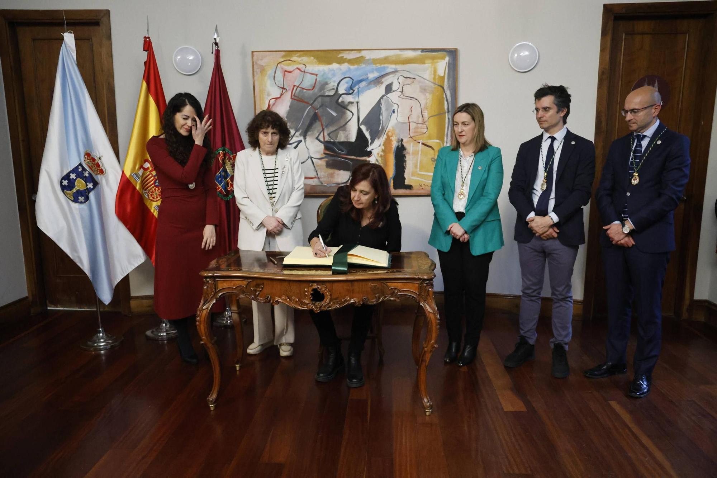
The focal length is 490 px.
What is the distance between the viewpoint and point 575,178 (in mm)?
2805

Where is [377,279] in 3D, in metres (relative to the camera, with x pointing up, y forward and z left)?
(-0.19, 2.27, -0.09)

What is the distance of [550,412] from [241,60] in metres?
3.23

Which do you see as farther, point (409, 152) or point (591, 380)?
point (409, 152)

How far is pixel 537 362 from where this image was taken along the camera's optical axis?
3.06 meters

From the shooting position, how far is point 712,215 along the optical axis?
3.75 metres

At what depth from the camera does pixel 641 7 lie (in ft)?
11.7

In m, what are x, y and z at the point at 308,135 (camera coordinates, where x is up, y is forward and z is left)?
(0.82, 3.89, 0.40)

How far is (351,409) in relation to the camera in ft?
8.26

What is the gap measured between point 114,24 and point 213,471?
3.38m

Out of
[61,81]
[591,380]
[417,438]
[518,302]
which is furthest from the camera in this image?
[518,302]

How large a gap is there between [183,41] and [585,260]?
11.8ft

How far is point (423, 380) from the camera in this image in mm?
2492

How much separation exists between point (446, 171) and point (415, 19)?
149 centimetres

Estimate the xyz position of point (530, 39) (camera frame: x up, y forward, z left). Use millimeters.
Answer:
(1491, 3686, -1290)

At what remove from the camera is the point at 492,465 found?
80.6 inches

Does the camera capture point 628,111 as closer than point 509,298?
Yes

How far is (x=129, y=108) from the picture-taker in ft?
12.7

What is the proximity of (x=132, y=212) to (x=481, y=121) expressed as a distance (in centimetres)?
245

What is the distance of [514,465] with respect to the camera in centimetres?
205

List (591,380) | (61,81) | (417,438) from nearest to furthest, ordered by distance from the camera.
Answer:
(417,438) < (591,380) < (61,81)

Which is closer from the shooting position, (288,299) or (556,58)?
(288,299)

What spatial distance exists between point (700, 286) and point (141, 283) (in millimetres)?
4508
